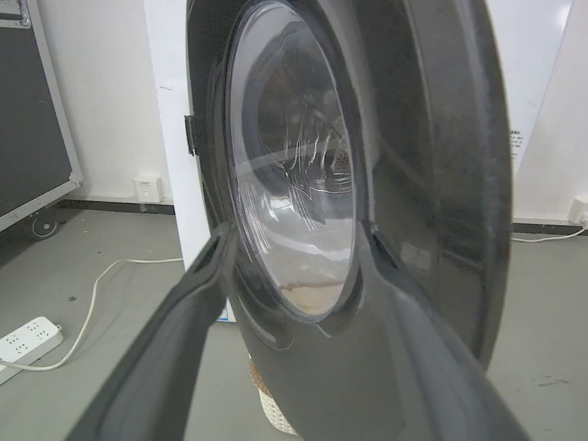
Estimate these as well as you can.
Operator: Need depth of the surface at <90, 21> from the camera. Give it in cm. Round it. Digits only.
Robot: 93
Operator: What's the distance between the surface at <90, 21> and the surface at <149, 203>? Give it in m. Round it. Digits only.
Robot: 0.64
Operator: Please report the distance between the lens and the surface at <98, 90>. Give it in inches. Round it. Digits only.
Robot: 41
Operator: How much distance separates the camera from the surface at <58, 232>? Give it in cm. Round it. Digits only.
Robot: 114
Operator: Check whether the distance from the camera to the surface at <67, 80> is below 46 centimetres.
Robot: No.
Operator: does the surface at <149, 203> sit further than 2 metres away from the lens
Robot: No.
